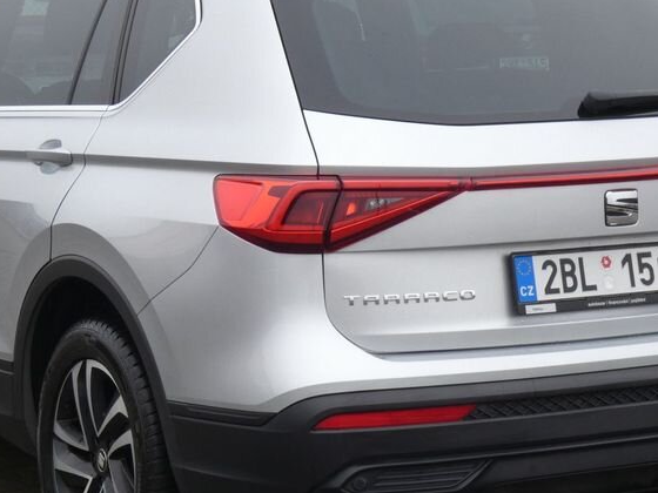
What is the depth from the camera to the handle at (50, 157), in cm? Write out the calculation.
Opposite edges: (27, 155), (73, 158)
Physical size across the view ≈ 11.3 cm
Size in pixels = √((73 − 27)² + (158 − 155)²) = 46 px
Focal length ≈ 2290 px
Depth = focal length × physical size ÷ size in pixels = 2290 × 11.3 ÷ 46 = 562.5 cm
